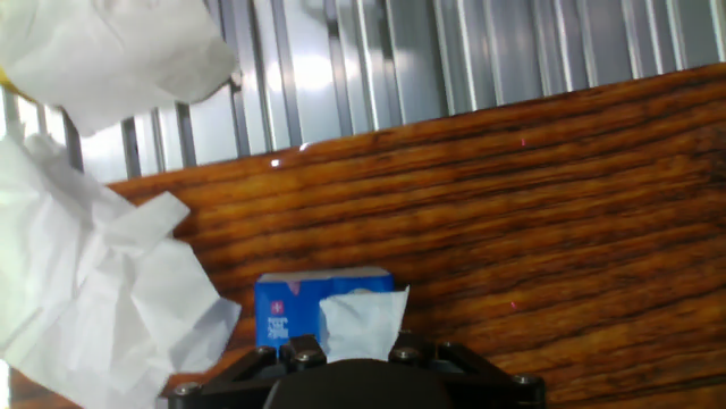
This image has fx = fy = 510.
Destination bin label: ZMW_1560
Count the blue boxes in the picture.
There is one blue box.
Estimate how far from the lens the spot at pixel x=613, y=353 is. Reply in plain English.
0.399 metres.
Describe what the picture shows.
A gripper at the bottom edge is next to a small blue box and a piece of white paper on a dark wood-grain surface, with crumpled white tissues on the left and a ridged metallic surface along the top.
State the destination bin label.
ZMW_1560
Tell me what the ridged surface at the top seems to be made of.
It seems to be made of metal.
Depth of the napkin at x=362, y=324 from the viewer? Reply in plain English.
It's roughly 0.328 metres from the lens.
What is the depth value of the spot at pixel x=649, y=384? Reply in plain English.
0.399 metres, roughly.
